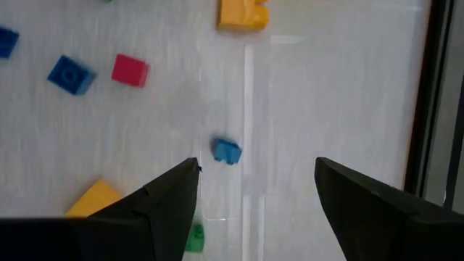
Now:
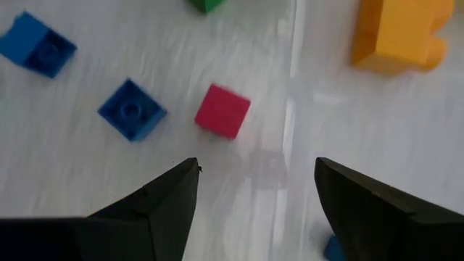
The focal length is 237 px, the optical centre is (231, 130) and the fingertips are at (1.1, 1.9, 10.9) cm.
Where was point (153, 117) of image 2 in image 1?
[86, 78]
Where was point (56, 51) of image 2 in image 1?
[7, 40]
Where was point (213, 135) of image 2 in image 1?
[130, 86]
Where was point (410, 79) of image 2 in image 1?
[256, 33]
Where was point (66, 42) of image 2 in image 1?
[11, 32]
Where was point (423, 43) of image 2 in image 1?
[249, 12]
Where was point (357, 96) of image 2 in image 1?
[223, 48]
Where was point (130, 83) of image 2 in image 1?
[64, 58]
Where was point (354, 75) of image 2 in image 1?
[219, 34]
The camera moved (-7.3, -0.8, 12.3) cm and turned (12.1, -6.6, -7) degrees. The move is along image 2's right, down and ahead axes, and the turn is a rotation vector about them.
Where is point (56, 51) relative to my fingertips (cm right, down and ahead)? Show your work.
Match in image 1: (7, 40)
Lens distortion: small
Without the rotation = (7, 40) rotated by (-12.1, 6.6, 7) degrees = (73, 78)
Disparity in y = 78 - 51 = 27 px
Pixels from centre = 78 - 130 = -52 px
Depth = (focal length × move down - pixels from centre × move ahead) / disparity = (237 × (-0.8) - (-52) × 12.3) / 27 = (-189.6 - (-639.6)) / 27 = 450 / 27 = 16.7 cm
Right of the camera = (x - centre x) × depth / focal length = (56 - 231) × 16.7 / 237 = -12.3 cm
Down from the camera = (y - centre y) × depth / focal length = (51 - 130) × 16.7 / 237 = -5.6 cm
Offset = (right, down, depth) - fingertips = (-12.3, -5.6, 16.7) - (1.1, 1.9, 10.9) = (-13.4, -7.5, 5.8) cm
Between the fingers? no
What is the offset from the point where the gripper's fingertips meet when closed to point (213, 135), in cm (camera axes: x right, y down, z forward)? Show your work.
Match in image 1: (130, 86)
Lens distortion: small
Without the rotation = (130, 86) rotated by (-12.1, 6.6, 7) degrees = (165, 128)
Disparity in x = 165 - 213 = -48 px
Pixels from centre = 165 - 231 = -66 px
Depth = (focal length × move right - pixels from centre × move ahead) / disparity = (237 × (-7.3) - (-66) × 12.3) / (-48) = (-1730.1 - (-811.8)) / (-48) = -918.3 / (-48) = 19.1 cm
Right of the camera = (x - centre x) × depth / focal length = (213 - 231) × 19.1 / 237 = -1.5 cm
Down from the camera = (y - centre y) × depth / focal length = (135 - 130) × 19.1 / 237 = 0.4 cm
Offset = (right, down, depth) - fingertips = (-1.5, 0.4, 19.1) - (1.1, 1.9, 10.9) = (-2.6, -1.5, 8.2) cm
Between the fingers? no
